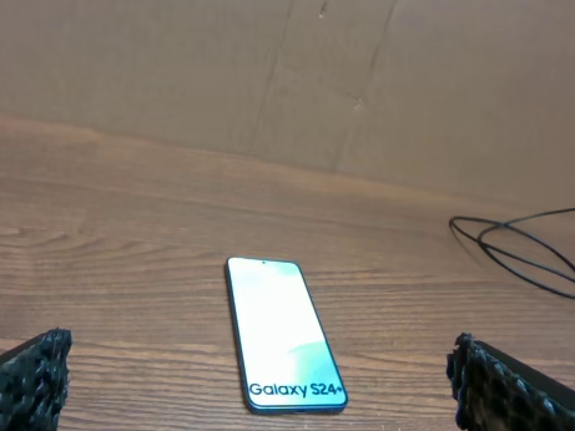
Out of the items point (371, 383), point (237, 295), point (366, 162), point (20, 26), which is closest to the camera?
point (371, 383)

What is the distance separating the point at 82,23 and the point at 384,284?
487 mm

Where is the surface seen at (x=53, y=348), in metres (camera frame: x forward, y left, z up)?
(0.086, 0.052, -0.029)

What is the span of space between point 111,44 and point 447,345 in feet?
1.741

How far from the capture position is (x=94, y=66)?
0.525m

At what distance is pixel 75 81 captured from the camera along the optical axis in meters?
0.528

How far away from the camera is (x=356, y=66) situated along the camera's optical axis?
0.606 m

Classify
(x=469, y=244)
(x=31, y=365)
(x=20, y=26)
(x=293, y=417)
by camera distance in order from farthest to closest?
1. (x=469, y=244)
2. (x=20, y=26)
3. (x=293, y=417)
4. (x=31, y=365)

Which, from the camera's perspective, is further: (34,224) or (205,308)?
(34,224)

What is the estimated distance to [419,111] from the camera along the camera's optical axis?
0.668m

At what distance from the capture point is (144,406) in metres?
0.246

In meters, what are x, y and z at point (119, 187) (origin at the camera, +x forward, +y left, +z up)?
(0.449, 0.191, 0.032)

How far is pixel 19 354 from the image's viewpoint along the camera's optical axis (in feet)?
0.249

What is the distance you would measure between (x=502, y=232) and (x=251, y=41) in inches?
19.49

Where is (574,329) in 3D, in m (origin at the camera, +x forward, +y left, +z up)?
(0.482, -0.330, -0.132)

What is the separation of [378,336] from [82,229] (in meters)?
0.289

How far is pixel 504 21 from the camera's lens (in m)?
0.621

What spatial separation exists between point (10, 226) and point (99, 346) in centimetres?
15.8

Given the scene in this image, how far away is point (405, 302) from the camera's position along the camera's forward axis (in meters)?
0.427

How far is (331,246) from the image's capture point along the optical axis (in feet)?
1.567

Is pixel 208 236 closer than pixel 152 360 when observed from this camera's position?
No

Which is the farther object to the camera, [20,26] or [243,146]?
[243,146]

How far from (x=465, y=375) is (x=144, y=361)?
0.234 meters
